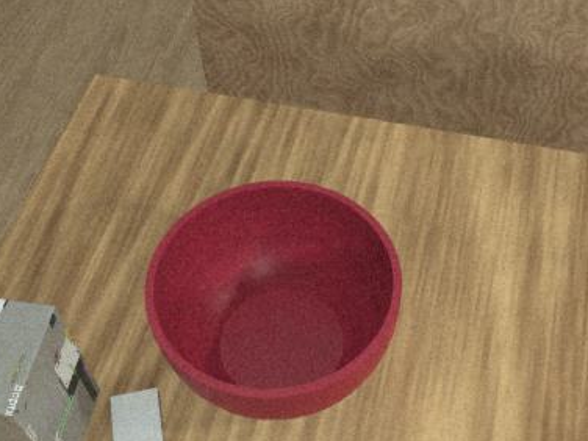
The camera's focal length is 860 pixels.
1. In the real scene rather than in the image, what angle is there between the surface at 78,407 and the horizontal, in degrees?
90
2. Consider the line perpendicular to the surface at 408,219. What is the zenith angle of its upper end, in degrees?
0
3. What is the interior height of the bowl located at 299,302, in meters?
0.067
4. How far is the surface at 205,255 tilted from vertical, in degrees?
18
